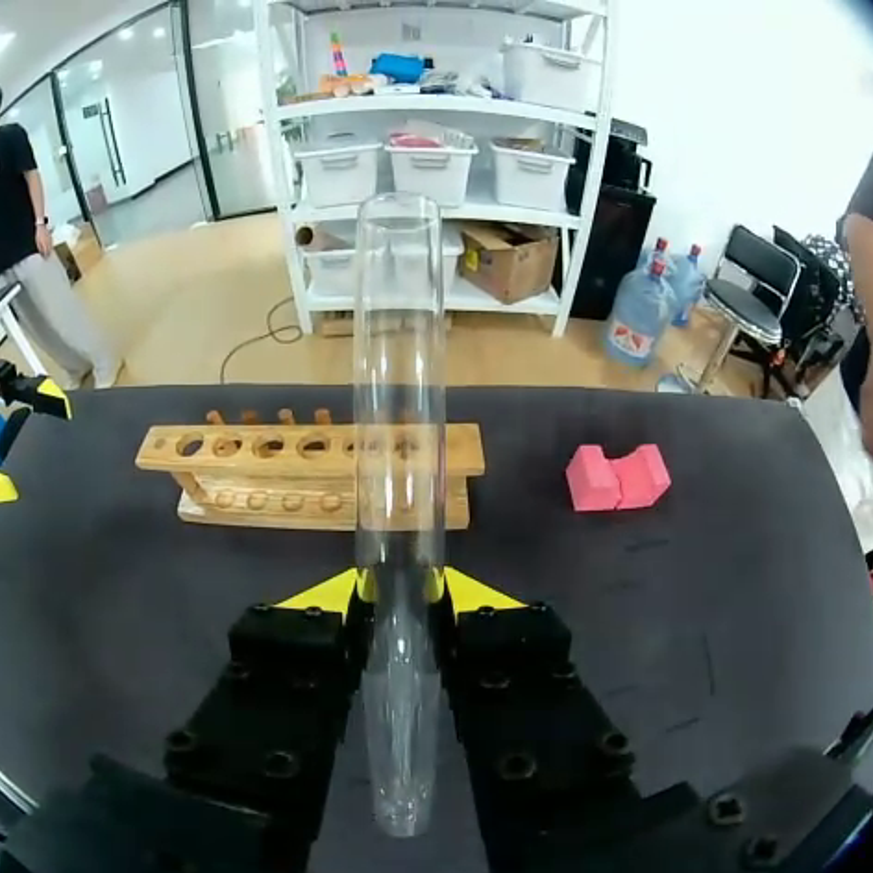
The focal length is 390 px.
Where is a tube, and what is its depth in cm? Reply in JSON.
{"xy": [402, 287], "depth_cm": 9.9}
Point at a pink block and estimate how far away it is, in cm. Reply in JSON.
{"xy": [594, 489], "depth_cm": 27.6}
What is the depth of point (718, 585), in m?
0.246
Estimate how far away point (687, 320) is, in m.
1.788
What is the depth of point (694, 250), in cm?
150.7
